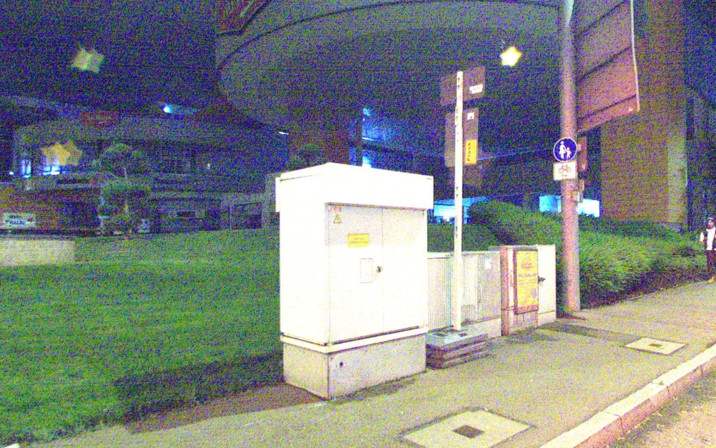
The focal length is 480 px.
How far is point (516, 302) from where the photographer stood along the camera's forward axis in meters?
6.59

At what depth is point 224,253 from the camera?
33.5 feet

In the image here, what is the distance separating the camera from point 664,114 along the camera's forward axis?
23.7m

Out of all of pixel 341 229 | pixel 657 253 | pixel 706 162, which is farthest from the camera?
pixel 706 162

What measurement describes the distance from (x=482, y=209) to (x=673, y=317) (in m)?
9.40

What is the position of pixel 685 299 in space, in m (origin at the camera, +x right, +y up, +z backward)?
(6.74, -1.49, -9.62)

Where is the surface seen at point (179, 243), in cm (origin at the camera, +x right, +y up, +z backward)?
(-423, -46, -1141)

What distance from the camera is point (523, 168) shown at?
4502 centimetres

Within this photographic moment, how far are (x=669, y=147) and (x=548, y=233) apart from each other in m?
16.7

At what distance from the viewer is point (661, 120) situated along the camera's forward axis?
23.8 m

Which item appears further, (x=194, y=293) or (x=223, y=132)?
(x=223, y=132)

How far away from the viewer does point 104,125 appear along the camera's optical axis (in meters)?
48.3

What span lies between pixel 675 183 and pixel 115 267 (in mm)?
26029

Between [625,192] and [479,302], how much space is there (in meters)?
23.0

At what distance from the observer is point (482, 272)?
239 inches

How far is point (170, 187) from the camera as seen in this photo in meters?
48.9

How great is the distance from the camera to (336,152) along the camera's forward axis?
152 ft

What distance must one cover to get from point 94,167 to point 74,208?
5372cm

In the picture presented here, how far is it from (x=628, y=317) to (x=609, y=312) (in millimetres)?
518

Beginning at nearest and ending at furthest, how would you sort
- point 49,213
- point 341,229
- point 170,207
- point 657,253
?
point 341,229 < point 657,253 < point 49,213 < point 170,207

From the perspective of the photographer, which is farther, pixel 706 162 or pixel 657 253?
pixel 706 162

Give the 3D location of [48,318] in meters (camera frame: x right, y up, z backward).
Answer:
(-3.21, -0.94, -5.02)

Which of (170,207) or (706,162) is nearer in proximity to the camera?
(706,162)
